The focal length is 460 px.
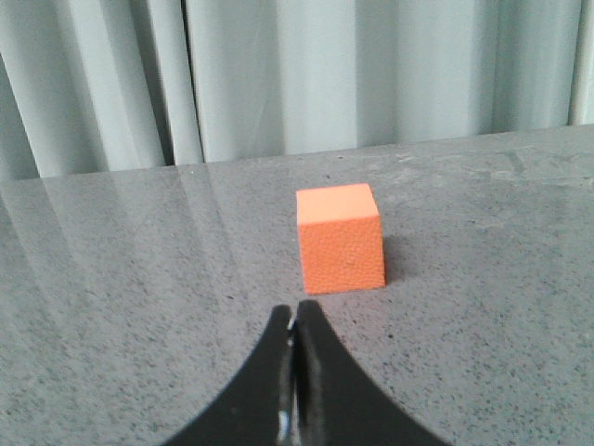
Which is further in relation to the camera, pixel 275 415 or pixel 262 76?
pixel 262 76

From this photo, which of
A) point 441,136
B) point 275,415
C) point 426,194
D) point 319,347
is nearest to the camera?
point 275,415

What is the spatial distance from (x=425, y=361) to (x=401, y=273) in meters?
0.097

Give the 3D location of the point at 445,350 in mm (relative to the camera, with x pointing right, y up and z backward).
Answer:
(91, -83, -276)

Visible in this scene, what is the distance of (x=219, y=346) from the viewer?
30.3 centimetres

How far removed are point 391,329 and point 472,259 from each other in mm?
108

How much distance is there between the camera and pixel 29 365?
1.007 ft

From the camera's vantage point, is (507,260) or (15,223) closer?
(507,260)

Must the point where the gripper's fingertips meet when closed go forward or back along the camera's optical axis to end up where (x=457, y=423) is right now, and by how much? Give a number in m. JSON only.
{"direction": "forward", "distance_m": 0.114}

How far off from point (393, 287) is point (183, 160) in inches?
17.29

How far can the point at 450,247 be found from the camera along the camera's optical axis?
1.261 ft

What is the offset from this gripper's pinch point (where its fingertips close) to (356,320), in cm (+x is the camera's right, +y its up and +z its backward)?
(4.0, -4.2, -19.6)

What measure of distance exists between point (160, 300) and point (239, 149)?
1.193ft

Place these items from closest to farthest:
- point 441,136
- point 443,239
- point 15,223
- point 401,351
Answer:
point 401,351 → point 443,239 → point 15,223 → point 441,136

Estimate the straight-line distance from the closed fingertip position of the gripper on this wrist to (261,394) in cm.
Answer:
4.4

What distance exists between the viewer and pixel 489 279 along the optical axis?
1.108 ft

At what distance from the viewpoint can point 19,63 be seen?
63.8 cm

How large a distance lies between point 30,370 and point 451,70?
58.3 centimetres

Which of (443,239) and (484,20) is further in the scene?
(484,20)

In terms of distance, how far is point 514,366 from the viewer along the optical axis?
0.259 metres

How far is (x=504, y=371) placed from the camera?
10.10 inches

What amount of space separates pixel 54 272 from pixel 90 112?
1.144 ft

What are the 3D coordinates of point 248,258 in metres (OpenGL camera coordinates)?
(-0.041, -0.041, -0.407)

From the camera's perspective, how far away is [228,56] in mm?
624

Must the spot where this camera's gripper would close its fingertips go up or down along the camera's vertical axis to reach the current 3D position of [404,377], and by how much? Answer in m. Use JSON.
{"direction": "down", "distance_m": 0.062}

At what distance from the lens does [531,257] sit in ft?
1.171

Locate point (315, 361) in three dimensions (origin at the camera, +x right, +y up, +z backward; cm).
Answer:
(0.4, -2.7, -8.4)
